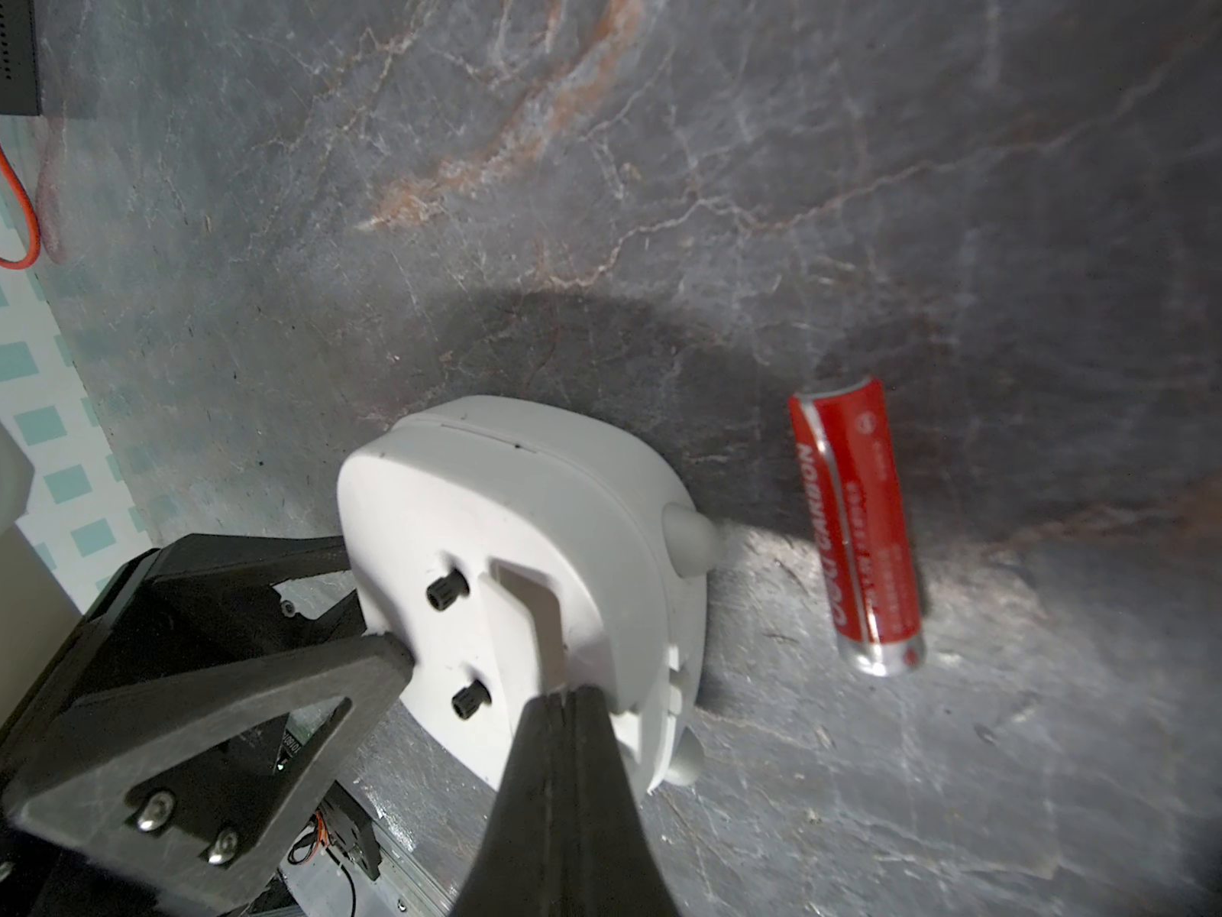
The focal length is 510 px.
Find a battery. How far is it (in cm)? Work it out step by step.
Location: (859, 524)
Edge pixels: (834, 391), (886, 675)
Span in pixels = √((886 − 834)² + (675 − 391)²) = 289 px
Physical span ≈ 4.7 cm
Depth = focal length × physical span / span in pixels = 510 × 4.7 / 289 = 8.3 cm
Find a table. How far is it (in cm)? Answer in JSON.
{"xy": [872, 199], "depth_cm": 7.7}
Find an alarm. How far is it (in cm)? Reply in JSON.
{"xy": [514, 516], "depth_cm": 9.6}
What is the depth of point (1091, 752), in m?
0.085
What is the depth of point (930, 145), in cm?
7.1
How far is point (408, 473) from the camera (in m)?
0.115
